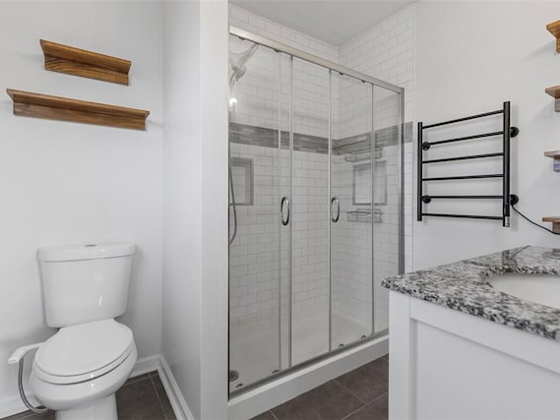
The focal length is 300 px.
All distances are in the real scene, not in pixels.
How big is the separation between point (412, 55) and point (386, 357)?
2.26 meters

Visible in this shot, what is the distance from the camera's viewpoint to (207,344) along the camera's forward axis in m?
1.37

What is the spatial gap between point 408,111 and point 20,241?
2.67m

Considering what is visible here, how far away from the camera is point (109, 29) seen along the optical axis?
73.7 inches

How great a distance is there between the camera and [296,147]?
1912mm

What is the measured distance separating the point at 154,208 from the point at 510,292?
1921 millimetres

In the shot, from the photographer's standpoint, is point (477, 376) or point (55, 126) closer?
point (477, 376)

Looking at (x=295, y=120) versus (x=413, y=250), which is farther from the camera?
(x=413, y=250)

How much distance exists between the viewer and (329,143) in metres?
2.08

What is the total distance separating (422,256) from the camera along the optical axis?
2.25 meters

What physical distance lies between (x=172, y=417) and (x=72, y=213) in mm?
1265

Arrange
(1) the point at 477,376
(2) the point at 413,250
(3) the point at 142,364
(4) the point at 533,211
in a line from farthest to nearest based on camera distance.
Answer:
(2) the point at 413,250
(3) the point at 142,364
(4) the point at 533,211
(1) the point at 477,376

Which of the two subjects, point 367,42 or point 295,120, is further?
point 367,42

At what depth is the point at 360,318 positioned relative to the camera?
2.24 m

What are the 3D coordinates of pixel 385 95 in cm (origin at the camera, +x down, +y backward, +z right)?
(-88, -232, 81)

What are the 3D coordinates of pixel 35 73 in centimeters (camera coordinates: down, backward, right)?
(-76, -165, -135)

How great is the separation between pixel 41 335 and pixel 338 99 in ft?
7.59

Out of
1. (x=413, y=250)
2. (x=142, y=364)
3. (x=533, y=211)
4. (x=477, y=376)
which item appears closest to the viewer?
(x=477, y=376)

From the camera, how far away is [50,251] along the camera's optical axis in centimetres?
159

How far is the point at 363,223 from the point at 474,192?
733 mm

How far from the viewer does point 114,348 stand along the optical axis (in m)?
1.34

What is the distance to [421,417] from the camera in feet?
2.54

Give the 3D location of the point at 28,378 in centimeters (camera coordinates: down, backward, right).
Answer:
(92, -163, -138)
